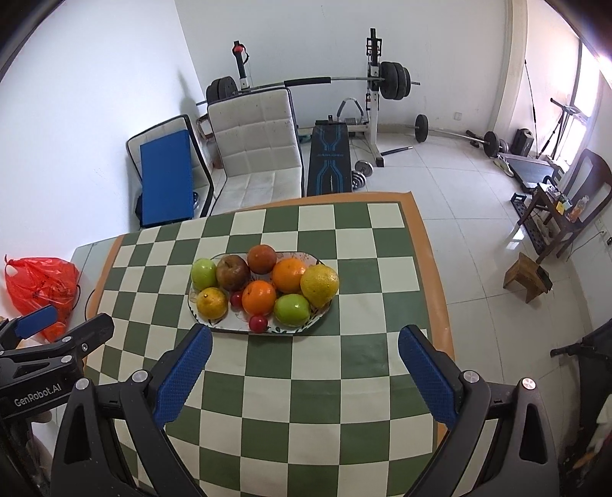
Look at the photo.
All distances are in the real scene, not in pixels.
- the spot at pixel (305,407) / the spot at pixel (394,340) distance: 7.2 in
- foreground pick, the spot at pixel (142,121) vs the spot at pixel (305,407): the spot at pixel (305,407)
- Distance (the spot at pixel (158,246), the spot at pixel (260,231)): 11.5 in
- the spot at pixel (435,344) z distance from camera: 13.4 in
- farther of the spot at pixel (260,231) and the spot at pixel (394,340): the spot at pixel (260,231)
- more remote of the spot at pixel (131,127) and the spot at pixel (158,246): the spot at pixel (131,127)
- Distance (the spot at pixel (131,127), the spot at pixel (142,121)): 4.5 in
